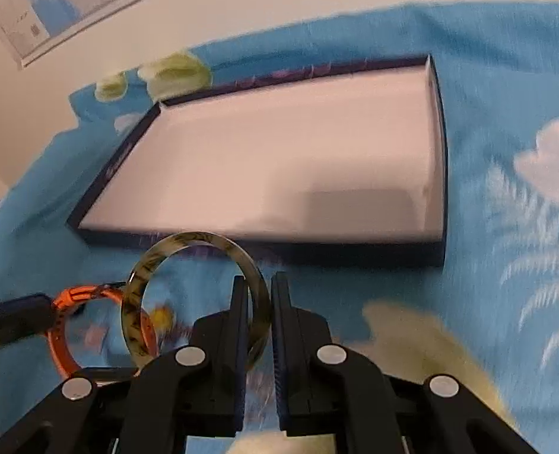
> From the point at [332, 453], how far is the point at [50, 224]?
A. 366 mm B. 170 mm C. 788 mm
A
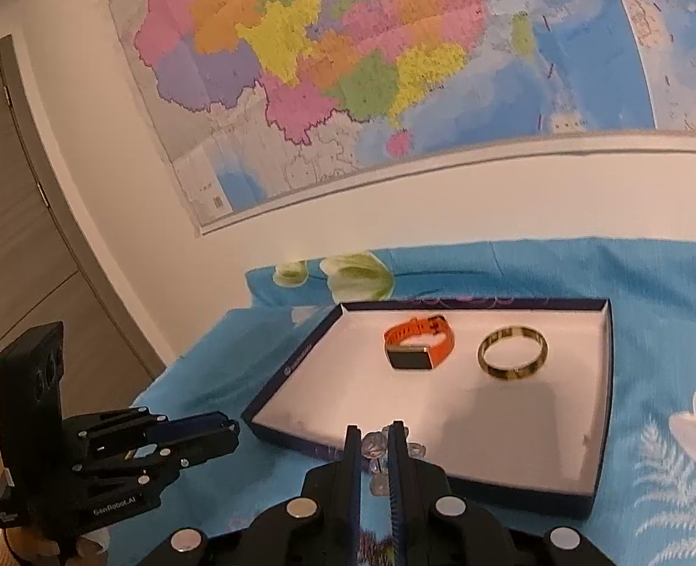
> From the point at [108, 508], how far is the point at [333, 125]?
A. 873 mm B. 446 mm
B
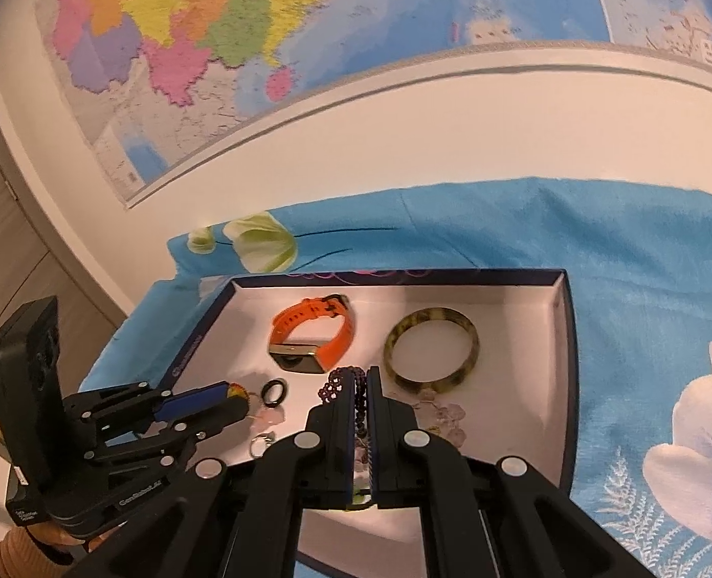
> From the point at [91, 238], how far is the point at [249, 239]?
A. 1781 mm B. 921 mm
B
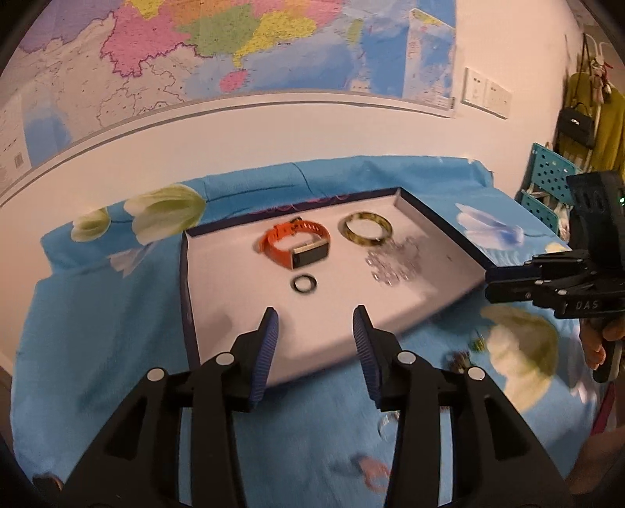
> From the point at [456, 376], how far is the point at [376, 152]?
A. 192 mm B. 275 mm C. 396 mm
C
